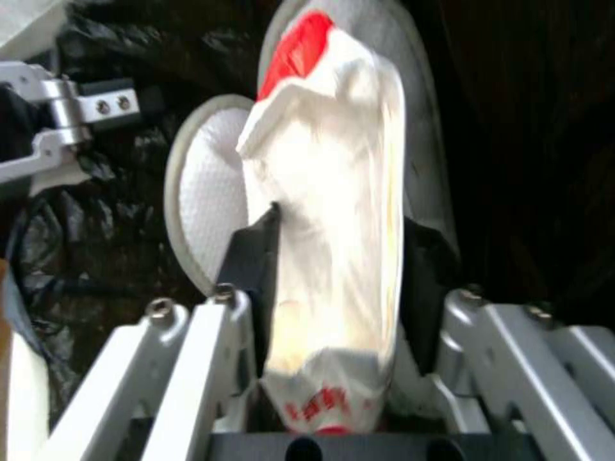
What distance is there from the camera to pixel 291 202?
0.122 m

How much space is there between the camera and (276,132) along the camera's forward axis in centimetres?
12.1

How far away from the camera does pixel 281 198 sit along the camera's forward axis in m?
0.123
